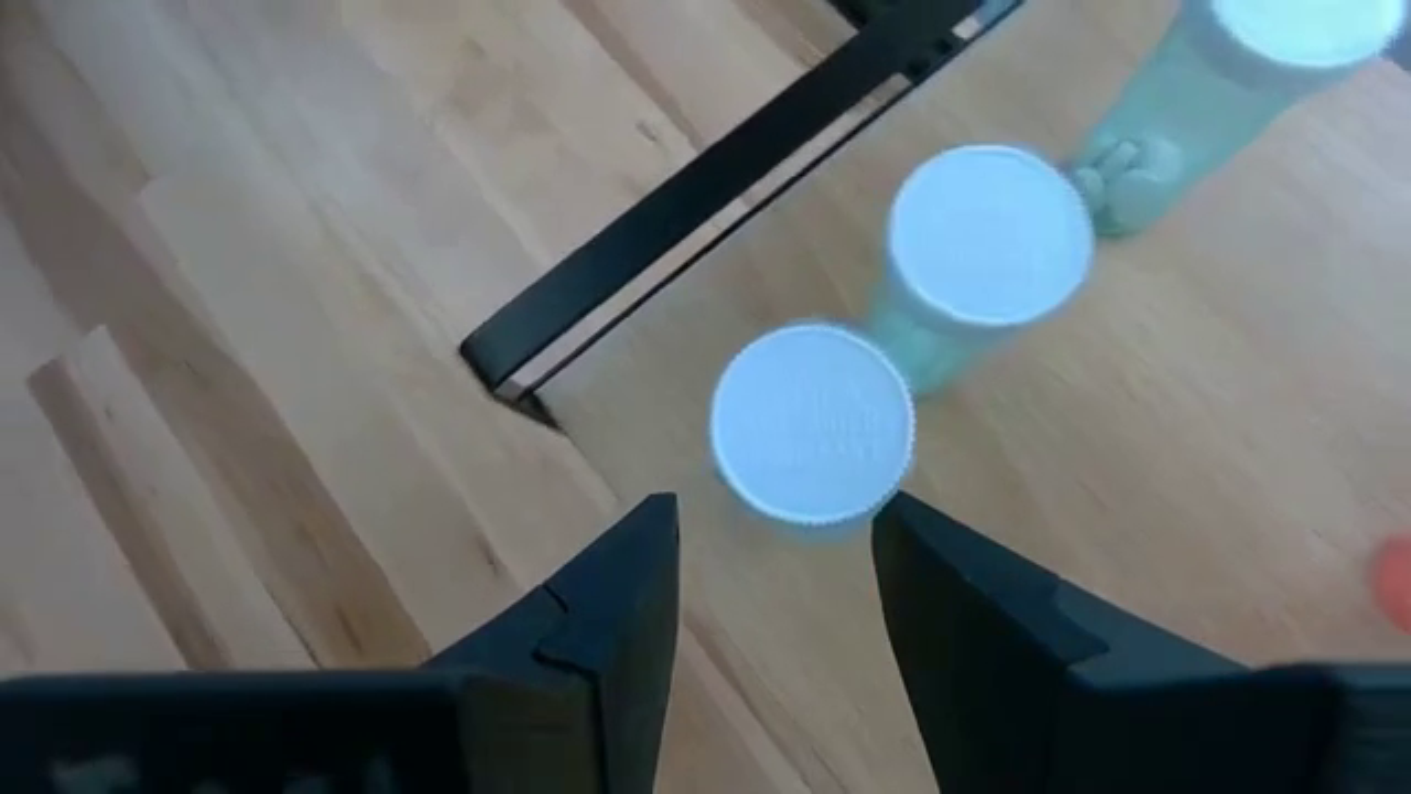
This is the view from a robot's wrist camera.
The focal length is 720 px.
From the image, the width of the white cap is estimated at 2.5 centimetres.
